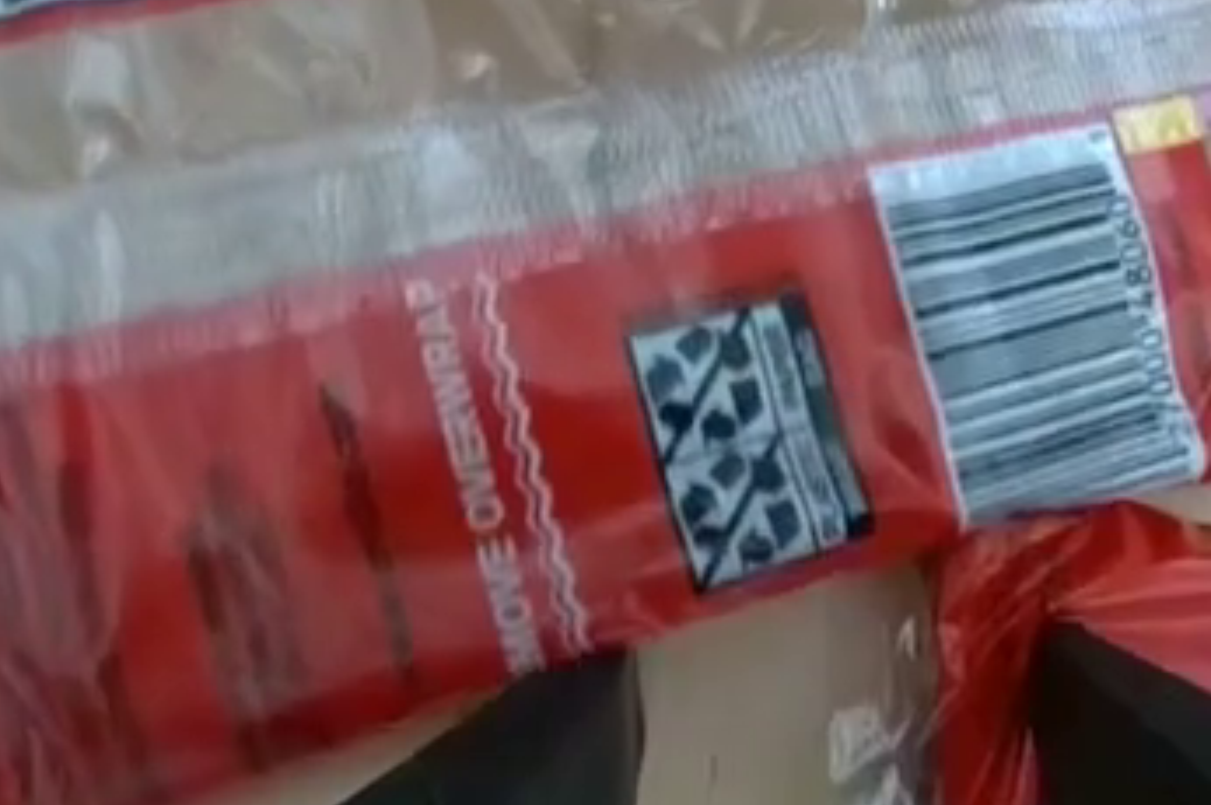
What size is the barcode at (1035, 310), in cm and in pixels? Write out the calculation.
True size ≈ 3.4 cm
Edges: (994, 149), (1085, 501)
Size in pixels = √((1085 − 994)² + (501 − 149)²) = 364 px
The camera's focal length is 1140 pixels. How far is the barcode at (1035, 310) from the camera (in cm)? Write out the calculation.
Depth = focal length × true size ÷ size in pixels = 1140 × 3.4 ÷ 364 = 10.6 cm
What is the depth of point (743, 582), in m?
0.098
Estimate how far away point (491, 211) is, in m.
0.094
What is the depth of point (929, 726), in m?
0.109
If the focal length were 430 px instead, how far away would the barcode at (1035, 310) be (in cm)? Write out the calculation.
Depth = focal length × true size ÷ size in pixels = 430 × 3.4 ÷ 364 = 4.0 cm
